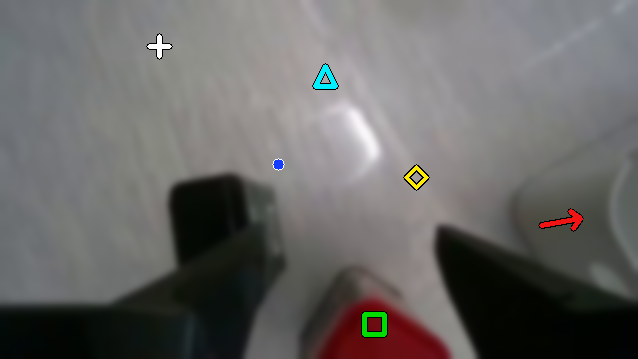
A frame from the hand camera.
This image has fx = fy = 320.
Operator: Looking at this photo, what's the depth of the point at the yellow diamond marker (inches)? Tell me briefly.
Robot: 8.3 inches or so.
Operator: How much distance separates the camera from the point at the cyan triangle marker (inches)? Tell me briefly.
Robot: Somewhere near 8.7 inches.
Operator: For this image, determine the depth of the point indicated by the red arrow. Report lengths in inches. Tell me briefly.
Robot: Looks like 6.0 inches.
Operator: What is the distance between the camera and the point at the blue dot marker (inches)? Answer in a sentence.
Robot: The depth is 8.4 inches.
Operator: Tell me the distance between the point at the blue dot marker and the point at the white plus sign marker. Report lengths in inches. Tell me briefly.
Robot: ~4.8 inches
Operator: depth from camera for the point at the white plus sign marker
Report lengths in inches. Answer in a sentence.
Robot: It's 8.9 inches away.
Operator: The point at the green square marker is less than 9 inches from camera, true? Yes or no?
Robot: Yes.
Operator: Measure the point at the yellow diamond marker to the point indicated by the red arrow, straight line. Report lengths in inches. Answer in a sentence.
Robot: That's roughly 3.4 inches.
